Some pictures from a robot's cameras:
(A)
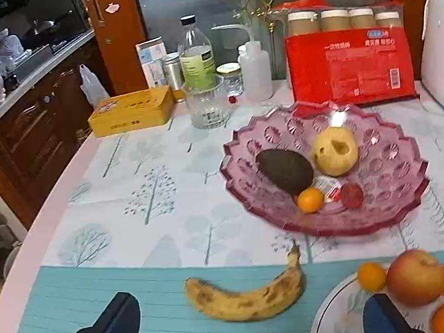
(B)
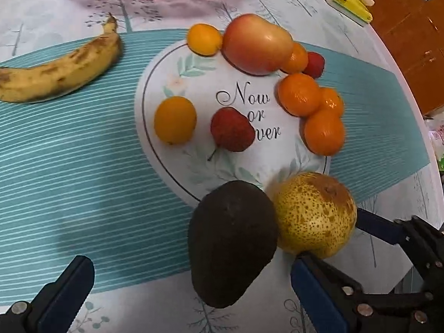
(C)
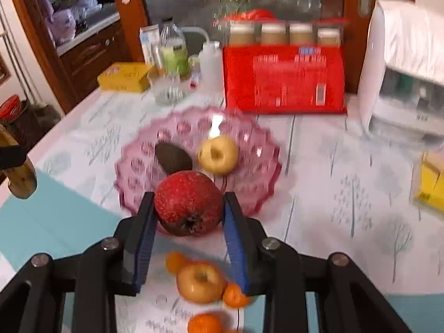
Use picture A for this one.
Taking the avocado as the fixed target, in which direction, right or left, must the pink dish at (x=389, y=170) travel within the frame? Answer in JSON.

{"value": "left"}

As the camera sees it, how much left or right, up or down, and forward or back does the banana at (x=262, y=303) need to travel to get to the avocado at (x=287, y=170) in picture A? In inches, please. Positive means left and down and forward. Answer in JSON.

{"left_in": -1.5, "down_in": -5.9, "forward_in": 3.9}

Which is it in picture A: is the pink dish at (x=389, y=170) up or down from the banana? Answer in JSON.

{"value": "up"}

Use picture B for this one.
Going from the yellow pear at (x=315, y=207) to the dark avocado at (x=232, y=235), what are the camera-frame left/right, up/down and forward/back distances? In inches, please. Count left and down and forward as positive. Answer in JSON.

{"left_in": 2.3, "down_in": 0.5, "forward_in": -0.6}

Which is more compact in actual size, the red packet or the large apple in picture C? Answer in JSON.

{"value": "large apple"}

